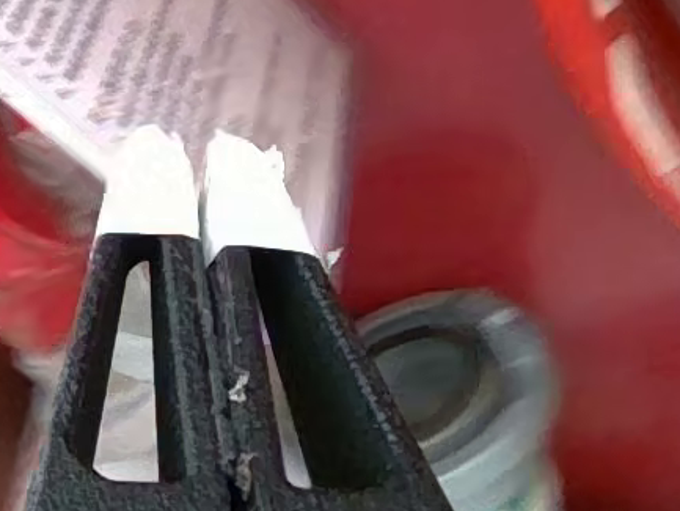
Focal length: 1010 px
1. The metal coupling at (456, 397) — depth?
a. 40.5 cm b. 58.3 cm
a
2. I'd like to know the distance between the spot at pixel (481, 189) and the metal coupling at (456, 397).
a. 11.6 cm b. 8.2 cm
b
3. I'd like the distance from the camera to the spot at pixel (481, 189).
a. 42.2 cm b. 27.5 cm
a
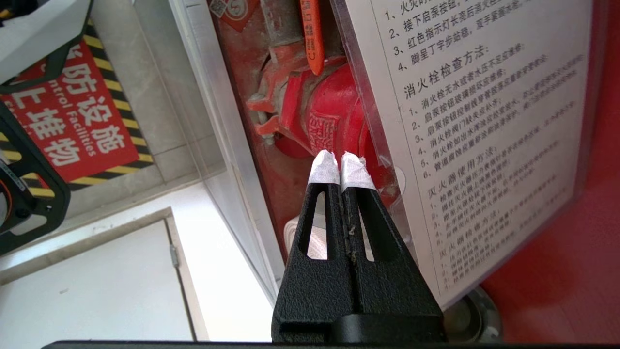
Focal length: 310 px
4. The red hydrant valve at (320, 117) — depth?
a. 16.0 cm b. 11.3 cm c. 22.6 cm d. 8.0 cm
c
5. I'd like to know the distance between the red hydrant valve at (320, 117) and the spot at pixel (575, 95).
a. 27.2 cm b. 14.7 cm
b
6. I'd like the distance from the camera to the spot at pixel (205, 202).
a. 76.1 cm b. 115.6 cm
b
